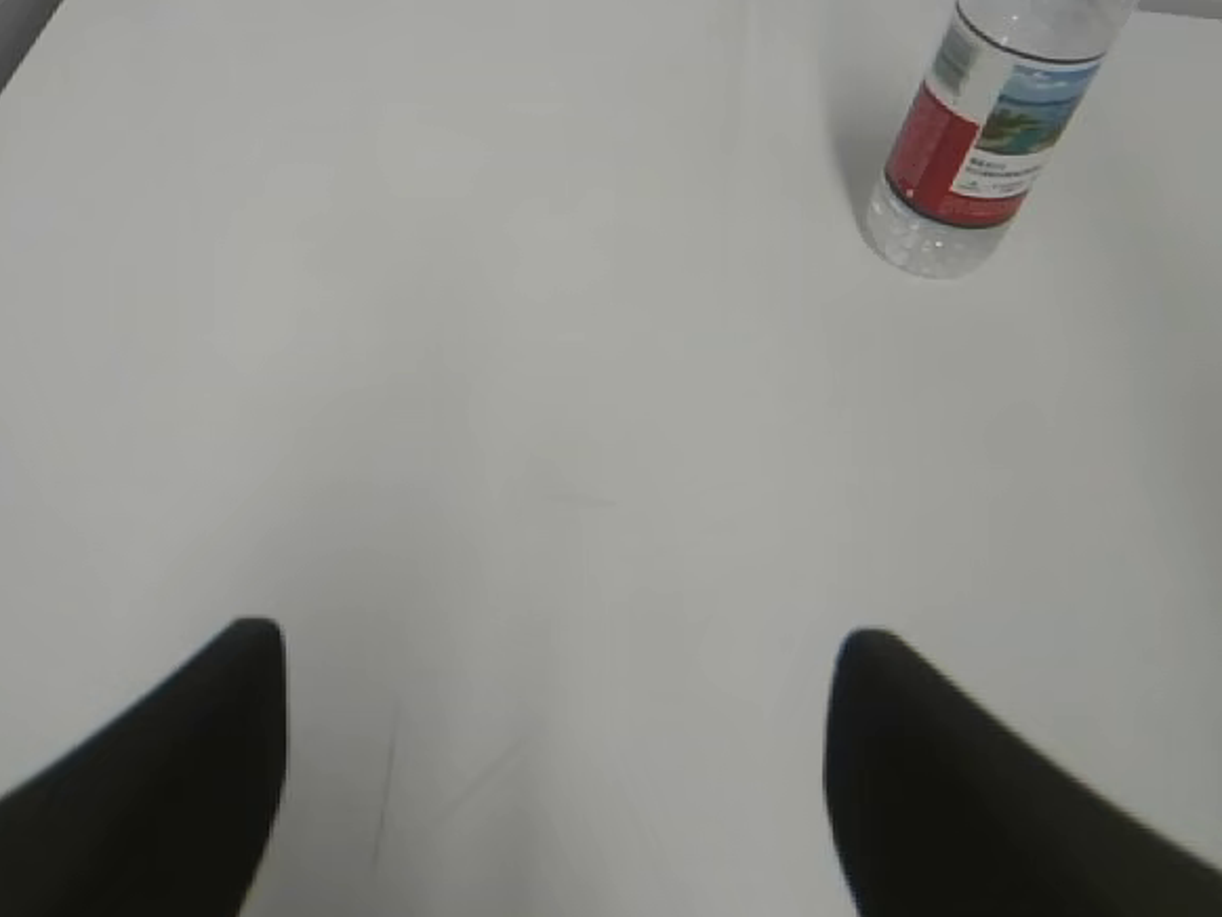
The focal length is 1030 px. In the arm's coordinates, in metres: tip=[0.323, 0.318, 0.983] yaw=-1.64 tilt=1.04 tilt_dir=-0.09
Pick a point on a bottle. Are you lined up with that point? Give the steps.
Bottle: at (1037, 22)
Spot straight below the gripper: below the image
Error right in the image ≈ 0.186 m
Error up in the image ≈ 0.314 m
Image right, in the arm's axes = (cos(yaw), sin(yaw)) = (cos(-1.64), sin(-1.64)) = (-0.069, -0.998)
Image up, in the arm's axes = (-sin(yaw), cos(yaw)) = (0.998, -0.069)
Move = error right × image right + error up × image up = 0.186 × (-0.069, -0.998) + 0.314 × (0.998, -0.069) = (0.301, -0.207) m
New position = tip + move = (0.323, 0.318) + (0.301, -0.207) = (0.624, 0.111) m
Length of the move = √(0.301² + (-0.207)²) = 0.365 m
Lined up (within 0.02 m)? 0.365 ≥ 0.02, so no
